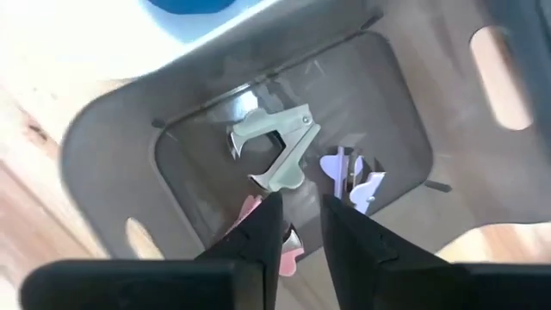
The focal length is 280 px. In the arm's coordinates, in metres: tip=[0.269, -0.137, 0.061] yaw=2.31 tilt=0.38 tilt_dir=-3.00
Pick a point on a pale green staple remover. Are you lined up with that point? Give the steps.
Pale green staple remover: at (294, 154)
Spot straight below the gripper: (275, 185)
Gap right in the picture ~ 0.011 m
Gap up in the picture ~ 0.017 m
Picture right, in the arm's axes = (cos(yaw), sin(yaw)) = (cos(2.31), sin(2.31)) = (-0.674, 0.739)
Picture up, in the arm's axes = (-sin(yaw), cos(yaw)) = (-0.739, -0.674)
Move = gap right * picture right + gap up * picture up = 0.011 * (-0.674, 0.739) + 0.017 * (-0.739, -0.674) = (-0.020, -0.003) m
New position = tip + move = (0.269, -0.137) + (-0.020, -0.003) = (0.249, -0.140) m
Distance to move = sqrt((-0.020)**2 + (-0.003)**2) = 0.02022 m
Lined up (within 0.02 m)? 0.02022 >= 0.02, so no
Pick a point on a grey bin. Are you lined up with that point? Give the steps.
Grey bin: at (405, 96)
Spot straight below the gripper: (275, 185)
Gap right in the picture ~ 0.098 m
Gap up in the picture ~ 0.057 m
Picture right, in the arm's axes = (cos(yaw), sin(yaw)) = (cos(2.31), sin(2.31)) = (-0.674, 0.739)
Picture up, in the arm's axes = (-sin(yaw), cos(yaw)) = (-0.739, -0.674)
Move = gap right * picture right + gap up * picture up = 0.098 * (-0.674, 0.739) + 0.057 * (-0.739, -0.674) = (-0.108, 0.034) m
New position = tip + move = (0.269, -0.137) + (-0.108, 0.034) = (0.161, -0.103) m
Distance to move = sqrt((-0.108)**2 + 0.034**2) = 0.113 m
Lined up (within 0.02 m)? 0.113 >= 0.02, so no
